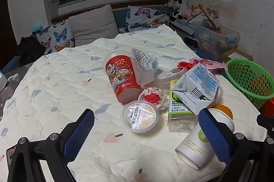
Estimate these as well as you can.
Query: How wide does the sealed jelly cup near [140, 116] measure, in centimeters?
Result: Around 6.7 cm across.
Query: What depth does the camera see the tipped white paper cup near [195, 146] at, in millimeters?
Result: Estimated at 145 mm.
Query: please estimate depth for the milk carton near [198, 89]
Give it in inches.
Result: That's 7.2 in.
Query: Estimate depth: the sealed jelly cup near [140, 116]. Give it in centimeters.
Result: I'd say 22.8 cm.
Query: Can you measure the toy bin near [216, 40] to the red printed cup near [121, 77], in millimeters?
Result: The distance is about 968 mm.
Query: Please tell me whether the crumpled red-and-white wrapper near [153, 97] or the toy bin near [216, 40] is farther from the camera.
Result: Looks like the toy bin.
